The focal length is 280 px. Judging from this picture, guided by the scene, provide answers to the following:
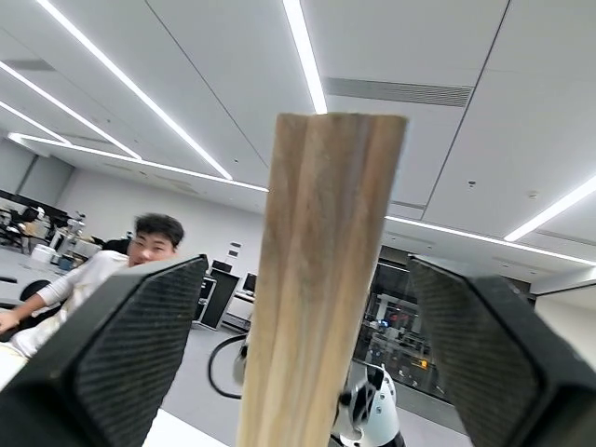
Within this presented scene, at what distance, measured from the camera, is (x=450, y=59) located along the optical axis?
168.2 centimetres

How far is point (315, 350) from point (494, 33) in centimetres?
204.0

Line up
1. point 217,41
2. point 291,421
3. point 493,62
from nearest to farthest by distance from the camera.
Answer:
point 291,421 → point 493,62 → point 217,41

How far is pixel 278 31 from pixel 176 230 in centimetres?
161.8

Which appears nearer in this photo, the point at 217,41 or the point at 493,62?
the point at 493,62

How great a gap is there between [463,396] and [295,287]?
0.163 feet

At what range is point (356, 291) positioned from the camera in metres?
0.084

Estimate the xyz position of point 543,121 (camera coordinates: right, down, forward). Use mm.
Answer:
(1573, -808, 1852)

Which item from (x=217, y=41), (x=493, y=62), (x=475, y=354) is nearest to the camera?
(x=475, y=354)

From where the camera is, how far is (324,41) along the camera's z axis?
185.9 centimetres

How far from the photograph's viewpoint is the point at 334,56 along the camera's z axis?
194.1cm

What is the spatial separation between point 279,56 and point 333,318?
2.486m

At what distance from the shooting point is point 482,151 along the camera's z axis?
228.3 cm

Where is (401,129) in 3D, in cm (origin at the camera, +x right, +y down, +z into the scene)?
(2.6, -3.1, 7.6)

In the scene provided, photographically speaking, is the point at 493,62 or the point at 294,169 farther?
the point at 493,62

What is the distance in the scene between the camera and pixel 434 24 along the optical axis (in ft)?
5.030

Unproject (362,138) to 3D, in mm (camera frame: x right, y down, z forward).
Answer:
(16, -28, 75)

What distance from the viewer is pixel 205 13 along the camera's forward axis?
196.4cm

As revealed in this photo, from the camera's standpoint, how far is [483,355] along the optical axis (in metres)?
0.059

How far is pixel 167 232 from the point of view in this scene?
44.84 inches

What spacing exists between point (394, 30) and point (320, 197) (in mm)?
2054

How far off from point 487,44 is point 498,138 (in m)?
0.794

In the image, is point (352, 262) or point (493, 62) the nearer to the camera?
point (352, 262)
